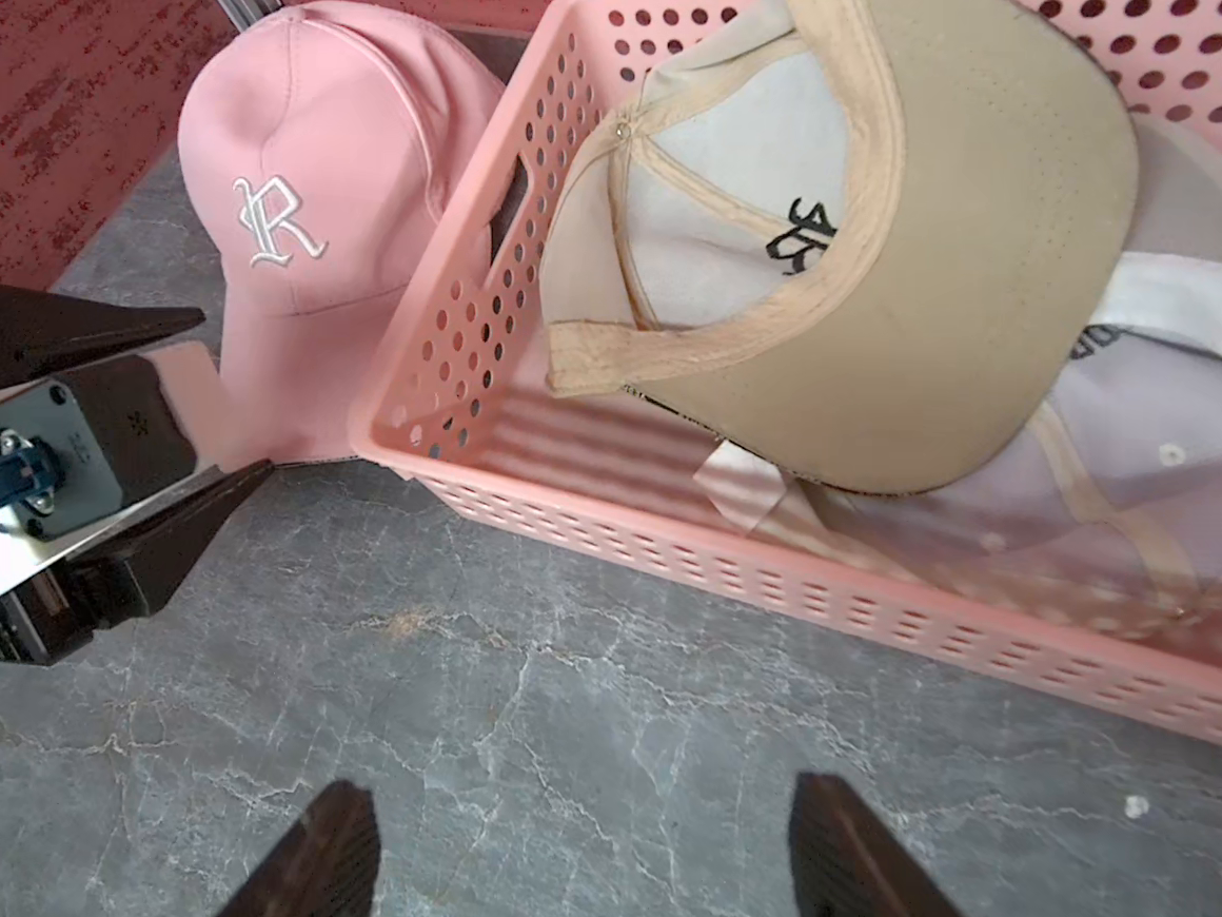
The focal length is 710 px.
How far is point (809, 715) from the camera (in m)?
0.262
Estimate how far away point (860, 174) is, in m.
0.293
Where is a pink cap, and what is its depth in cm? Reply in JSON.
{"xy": [343, 102], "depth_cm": 35.1}
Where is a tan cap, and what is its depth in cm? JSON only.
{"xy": [884, 366], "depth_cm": 27.5}
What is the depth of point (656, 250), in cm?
34.3
